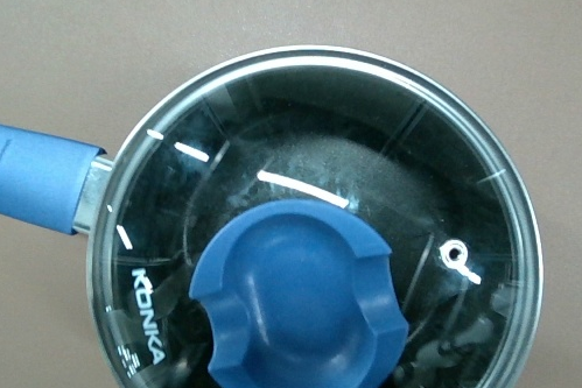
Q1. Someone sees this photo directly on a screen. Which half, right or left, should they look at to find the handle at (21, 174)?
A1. left

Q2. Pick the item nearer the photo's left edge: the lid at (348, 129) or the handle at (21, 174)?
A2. the handle

